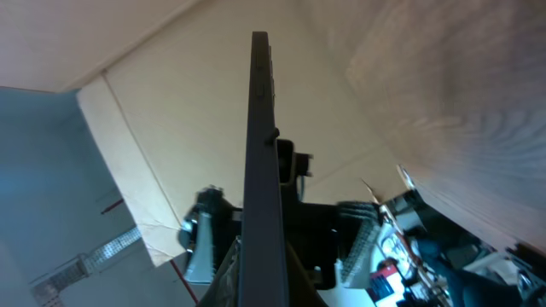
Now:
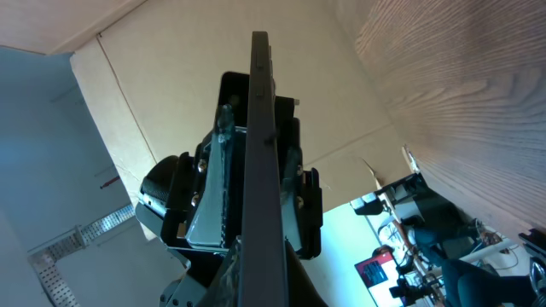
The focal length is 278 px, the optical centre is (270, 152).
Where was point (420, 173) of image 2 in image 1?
[415, 189]
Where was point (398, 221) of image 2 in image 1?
[401, 232]
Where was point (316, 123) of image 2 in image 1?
[314, 146]
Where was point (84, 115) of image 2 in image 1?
[84, 142]
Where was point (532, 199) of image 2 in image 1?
[513, 218]
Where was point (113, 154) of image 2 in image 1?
[121, 184]
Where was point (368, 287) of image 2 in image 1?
[374, 302]
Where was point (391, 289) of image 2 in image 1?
[398, 303]
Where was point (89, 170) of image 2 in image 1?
[90, 196]
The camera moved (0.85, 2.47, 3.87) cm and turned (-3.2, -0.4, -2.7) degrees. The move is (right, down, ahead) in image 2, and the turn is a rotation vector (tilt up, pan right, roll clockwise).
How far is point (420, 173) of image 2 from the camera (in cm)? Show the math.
In image 1: (415, 189)
Lens distortion: small
Corrected for the turn = (415, 189) rotated by (3.2, 0.4, 2.7) degrees = (415, 180)
Disparity in y = 180 - 173 = 7 px, too small to triangulate
Depth by eye ≈ 74.5 cm
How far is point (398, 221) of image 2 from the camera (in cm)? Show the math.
In image 1: (401, 232)
Lens distortion: small
Corrected for the turn = (401, 232) rotated by (3.2, 0.4, 2.7) degrees = (398, 222)
Disparity in y = 222 - 221 = 1 px, too small to triangulate
Depth by eye ≈ 332.2 cm
